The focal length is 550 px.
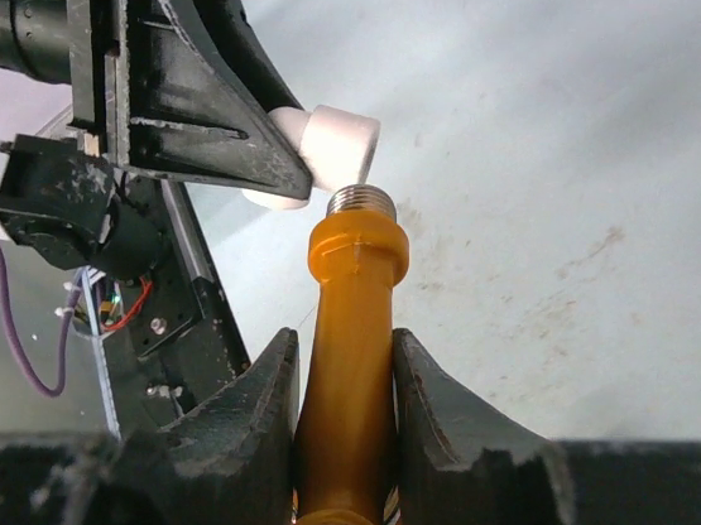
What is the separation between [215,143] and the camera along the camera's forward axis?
0.779ft

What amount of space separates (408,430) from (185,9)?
190 mm

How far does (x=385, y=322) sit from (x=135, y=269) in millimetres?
410

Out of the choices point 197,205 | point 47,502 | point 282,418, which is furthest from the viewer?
point 197,205

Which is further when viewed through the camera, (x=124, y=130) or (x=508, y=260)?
(x=508, y=260)

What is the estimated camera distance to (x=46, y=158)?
0.41 metres

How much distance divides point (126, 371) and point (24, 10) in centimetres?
32.6

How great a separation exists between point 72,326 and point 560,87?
1.601ft

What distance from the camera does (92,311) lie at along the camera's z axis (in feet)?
1.73

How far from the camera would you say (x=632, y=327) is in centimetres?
32.0

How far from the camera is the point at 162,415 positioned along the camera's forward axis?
17.23 inches

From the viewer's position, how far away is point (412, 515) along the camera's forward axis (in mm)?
84

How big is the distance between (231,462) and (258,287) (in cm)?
39.5

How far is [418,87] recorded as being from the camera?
464mm

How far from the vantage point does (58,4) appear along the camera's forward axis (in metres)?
0.22

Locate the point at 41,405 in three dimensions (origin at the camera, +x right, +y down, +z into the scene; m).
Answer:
(-0.294, 0.136, 0.508)

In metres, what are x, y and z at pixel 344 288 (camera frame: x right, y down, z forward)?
(-0.002, 0.006, 0.129)

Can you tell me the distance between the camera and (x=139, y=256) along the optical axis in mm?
481

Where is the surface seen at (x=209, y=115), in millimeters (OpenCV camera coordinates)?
(-60, -63, 233)

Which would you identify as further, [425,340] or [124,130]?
[425,340]

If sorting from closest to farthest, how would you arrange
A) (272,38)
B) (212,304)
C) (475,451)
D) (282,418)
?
(475,451)
(282,418)
(212,304)
(272,38)

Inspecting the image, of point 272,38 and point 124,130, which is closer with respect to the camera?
point 124,130

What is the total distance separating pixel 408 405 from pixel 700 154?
1.111 ft
